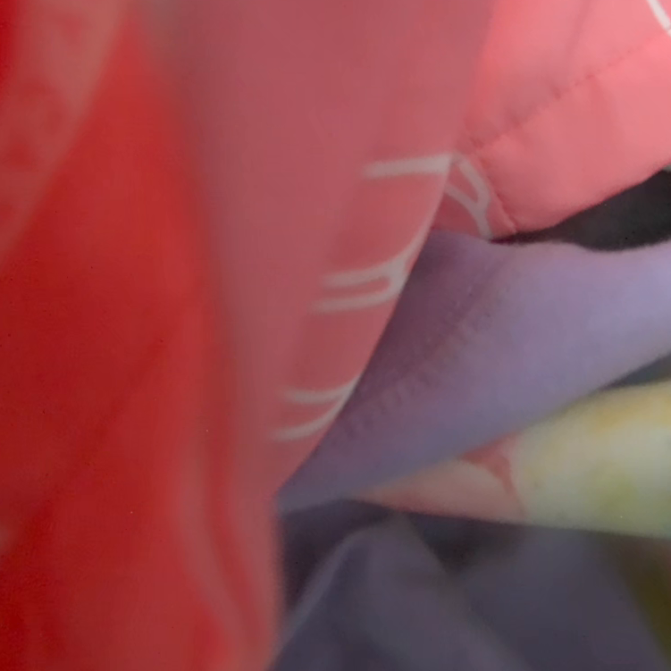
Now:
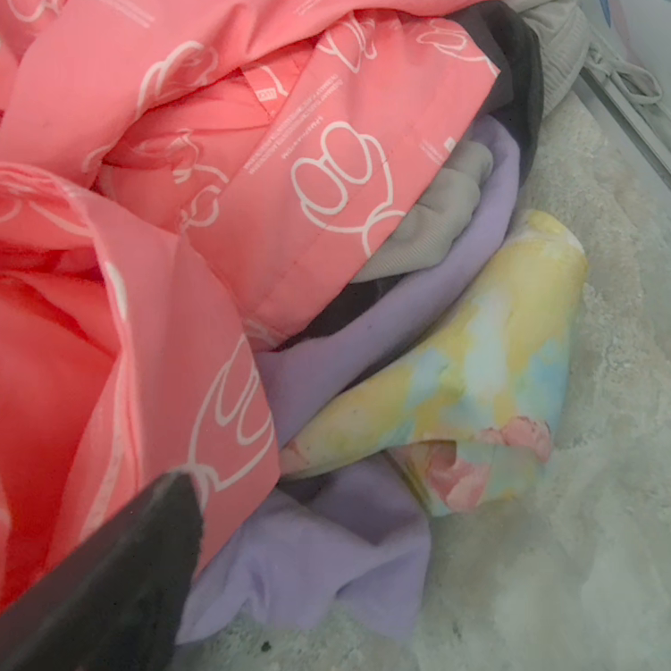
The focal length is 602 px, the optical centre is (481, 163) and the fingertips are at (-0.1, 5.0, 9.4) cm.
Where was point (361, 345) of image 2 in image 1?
out of view
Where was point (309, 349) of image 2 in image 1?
[572, 263]
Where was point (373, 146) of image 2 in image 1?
out of view
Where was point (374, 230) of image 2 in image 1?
out of view
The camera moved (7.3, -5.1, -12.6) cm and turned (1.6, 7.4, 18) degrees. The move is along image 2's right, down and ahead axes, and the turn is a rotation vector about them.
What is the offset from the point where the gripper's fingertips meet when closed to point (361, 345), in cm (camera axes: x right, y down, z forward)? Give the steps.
In image 1: out of view, so can't triangulate
Estimated depth ≈ 23.0 cm
Right of the camera ≈ -4.6 cm
Down from the camera ≈ 6.5 cm
From the fingertips = (right, down, depth) - fingertips = (-4.6, 6.5, 23.0) - (-0.1, 5.0, 9.4) = (-4.5, 1.5, 13.6) cm
Between the fingers? no
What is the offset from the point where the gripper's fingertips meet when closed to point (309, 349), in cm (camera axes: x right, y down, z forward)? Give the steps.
In image 1: (572, 263)
Lens distortion: small
With the camera's turn undone = (572, 263) rotated by (-1.6, -7.4, -18) degrees = (524, 258)
Parallax in x = 524 - 309 = 215 px
Pixels from centre = 524 - 481 = 43 px
Depth = (focal length · move right - pixels from centre · move ahead) / parallax = (602 · 7.3 - 43 · (-12.6)) / 215 = (4394.6 - (-541.8)) / 215 = 4936.4 / 215 = 23.0 cm
Right of the camera ≈ -6.5 cm
Down from the camera ≈ 6.6 cm
From the fingertips = (right, down, depth) - fingertips = (-6.5, 6.6, 23.0) - (-0.1, 5.0, 9.4) = (-6.4, 1.6, 13.6) cm
Between the fingers? no
